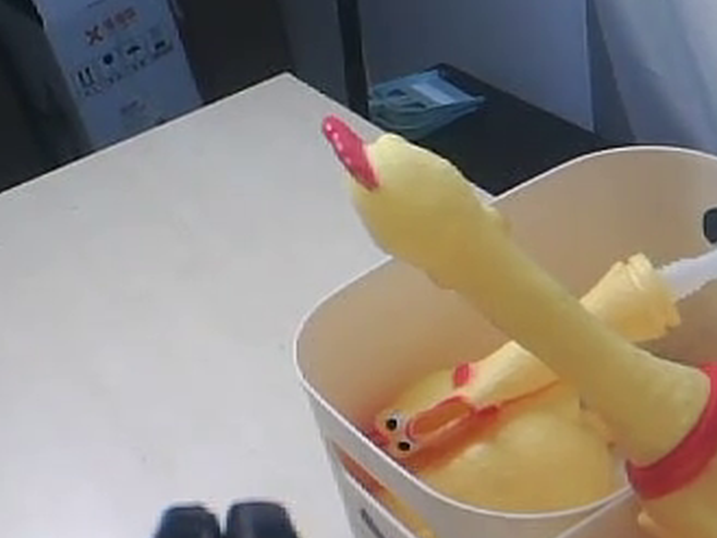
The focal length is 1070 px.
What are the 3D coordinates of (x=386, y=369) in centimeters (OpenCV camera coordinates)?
(1.4, 5.0, 54.2)

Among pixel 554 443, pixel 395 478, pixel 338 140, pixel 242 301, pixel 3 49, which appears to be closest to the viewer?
pixel 338 140

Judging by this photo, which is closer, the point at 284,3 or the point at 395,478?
the point at 395,478

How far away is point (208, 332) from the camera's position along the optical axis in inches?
29.69

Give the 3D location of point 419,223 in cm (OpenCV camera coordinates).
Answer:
(2.0, -1.5, 36.1)

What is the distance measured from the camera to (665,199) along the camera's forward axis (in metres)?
0.599

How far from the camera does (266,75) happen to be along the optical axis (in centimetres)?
209.8

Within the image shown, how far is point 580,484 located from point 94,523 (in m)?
0.280

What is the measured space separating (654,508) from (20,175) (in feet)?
5.940

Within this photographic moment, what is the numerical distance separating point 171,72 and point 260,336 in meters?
1.170

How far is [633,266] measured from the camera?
1.696 feet

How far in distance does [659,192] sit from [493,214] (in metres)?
0.249

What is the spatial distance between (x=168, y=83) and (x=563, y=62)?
2.539 ft

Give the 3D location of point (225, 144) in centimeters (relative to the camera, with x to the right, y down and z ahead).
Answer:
(-12.2, -11.5, 98.5)

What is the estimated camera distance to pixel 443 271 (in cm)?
37.1

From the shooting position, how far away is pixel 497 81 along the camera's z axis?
4.710 feet

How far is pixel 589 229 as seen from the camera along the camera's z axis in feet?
1.961

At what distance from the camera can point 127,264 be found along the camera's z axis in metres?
0.846

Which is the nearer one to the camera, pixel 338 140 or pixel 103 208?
pixel 338 140

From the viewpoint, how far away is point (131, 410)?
0.696 m

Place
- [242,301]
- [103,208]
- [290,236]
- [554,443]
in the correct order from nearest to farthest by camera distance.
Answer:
1. [554,443]
2. [242,301]
3. [290,236]
4. [103,208]

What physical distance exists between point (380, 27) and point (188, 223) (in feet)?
2.853
